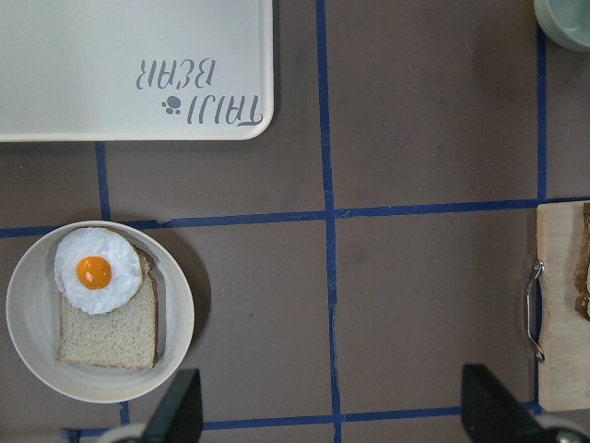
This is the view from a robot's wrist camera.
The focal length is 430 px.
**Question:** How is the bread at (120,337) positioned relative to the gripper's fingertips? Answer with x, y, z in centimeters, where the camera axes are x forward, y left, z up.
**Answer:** (30.8, 20.5, -6.9)

